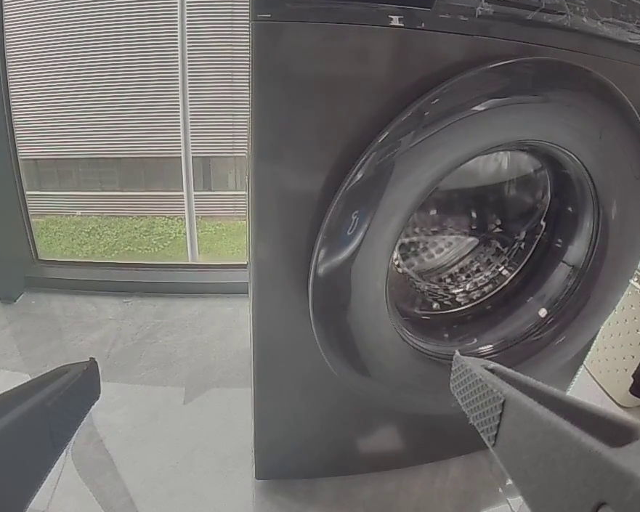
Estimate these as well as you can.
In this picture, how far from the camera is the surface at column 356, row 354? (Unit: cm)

43.8

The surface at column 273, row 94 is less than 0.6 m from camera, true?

Yes.

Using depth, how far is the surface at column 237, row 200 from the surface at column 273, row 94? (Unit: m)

0.751

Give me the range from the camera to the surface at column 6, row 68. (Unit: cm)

71.6

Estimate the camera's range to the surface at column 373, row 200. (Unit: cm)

34.6

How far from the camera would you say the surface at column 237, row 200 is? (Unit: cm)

103.5

